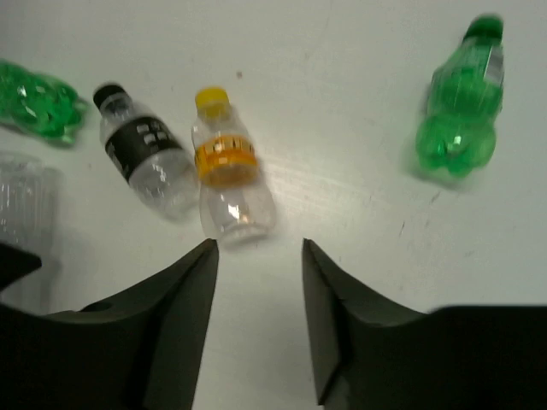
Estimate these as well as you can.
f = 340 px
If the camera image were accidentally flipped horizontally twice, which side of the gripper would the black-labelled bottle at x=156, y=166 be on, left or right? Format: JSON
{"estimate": "left"}
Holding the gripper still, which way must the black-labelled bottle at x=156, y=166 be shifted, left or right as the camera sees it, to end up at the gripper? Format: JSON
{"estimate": "right"}
